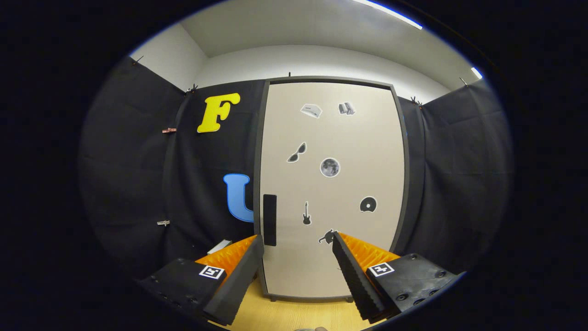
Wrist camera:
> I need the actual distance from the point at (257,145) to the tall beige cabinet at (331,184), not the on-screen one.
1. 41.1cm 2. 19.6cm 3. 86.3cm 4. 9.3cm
2
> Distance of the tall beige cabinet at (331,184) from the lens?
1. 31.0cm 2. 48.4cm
1
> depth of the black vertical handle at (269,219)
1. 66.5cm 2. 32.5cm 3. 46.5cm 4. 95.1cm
2
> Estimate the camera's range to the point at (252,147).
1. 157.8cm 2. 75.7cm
2
